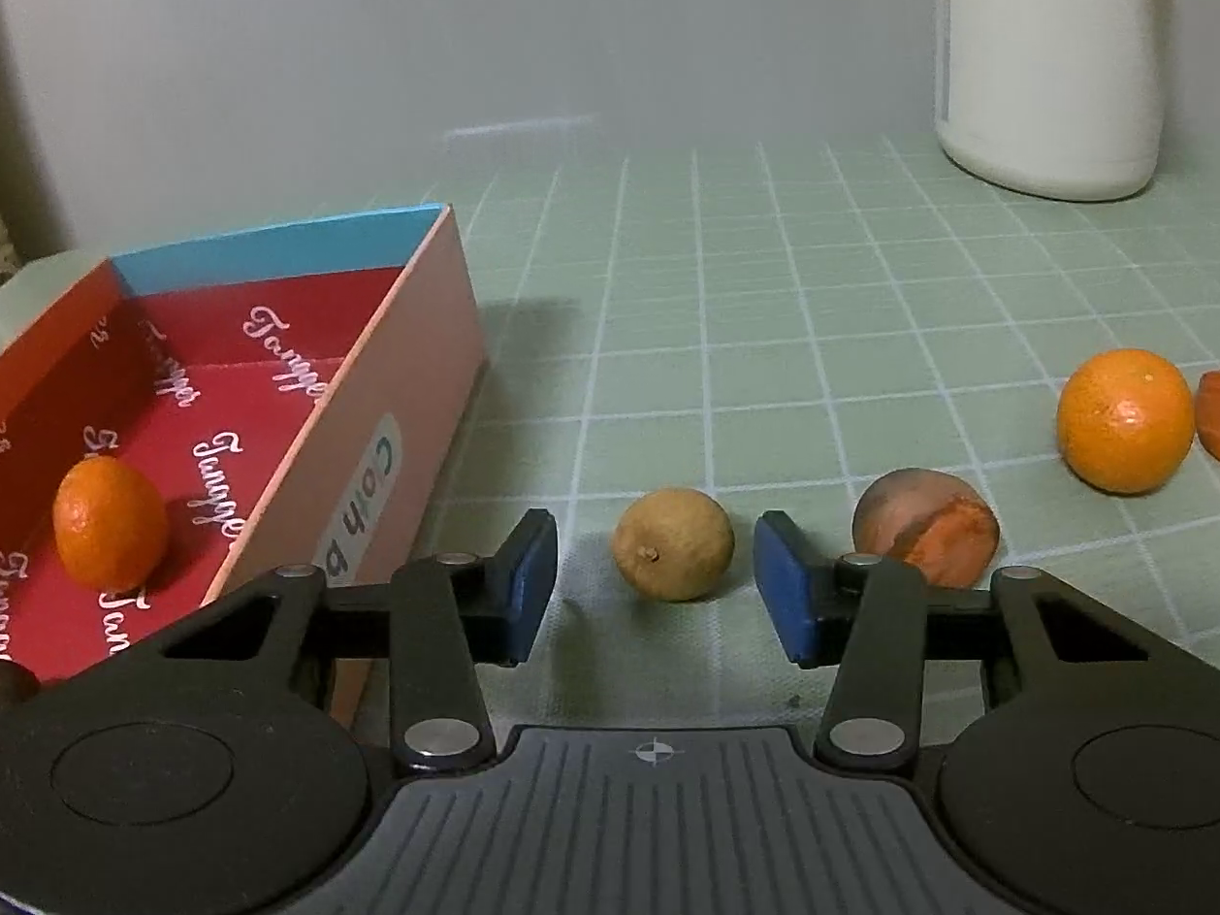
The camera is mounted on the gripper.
Query: The small brown round fruit @ (675, 544) — how wide is it in reality?
(1) 2.6 cm
(2) 3.9 cm
Result: 1
Query: How far is the small orange fruit @ (109, 522) to the red box @ (385, 460)?
(1) 8.8 cm
(2) 12.4 cm
(3) 6.2 cm
Result: 1
Query: What's the distance to the brownish cut fruit @ (925, 527) from the camera position?
(1) 24.5 cm
(2) 13.7 cm
Result: 2
